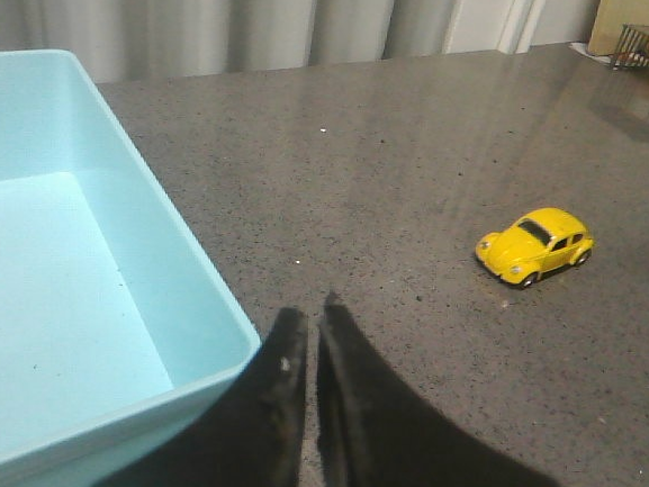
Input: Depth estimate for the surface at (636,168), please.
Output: 0.673 metres
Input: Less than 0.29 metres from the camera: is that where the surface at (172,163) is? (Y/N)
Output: N
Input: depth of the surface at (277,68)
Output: 0.711 metres
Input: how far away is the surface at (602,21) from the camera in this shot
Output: 0.864 metres
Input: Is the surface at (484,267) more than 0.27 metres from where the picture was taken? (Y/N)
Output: Y
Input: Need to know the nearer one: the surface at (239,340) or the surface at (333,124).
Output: the surface at (239,340)
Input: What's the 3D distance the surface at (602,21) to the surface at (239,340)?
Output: 0.886 metres
